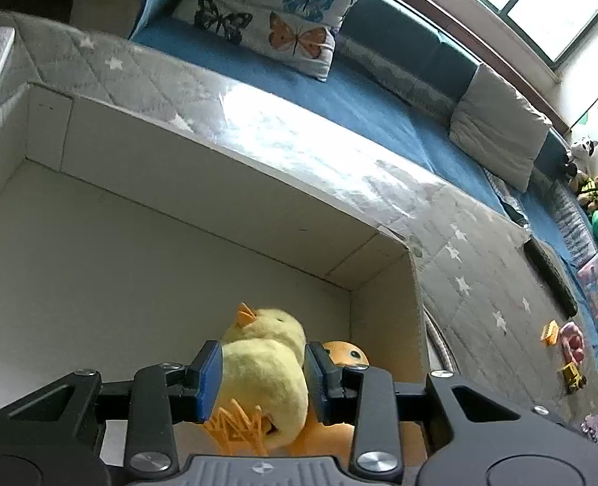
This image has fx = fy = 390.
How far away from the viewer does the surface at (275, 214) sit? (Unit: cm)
About 25.0 cm.
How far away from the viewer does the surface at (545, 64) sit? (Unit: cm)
About 216.8 cm.
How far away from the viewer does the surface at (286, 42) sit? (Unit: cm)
About 125.0 cm.
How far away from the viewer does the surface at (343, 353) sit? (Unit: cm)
About 20.9 cm.
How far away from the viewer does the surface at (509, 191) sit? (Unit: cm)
About 173.6 cm.
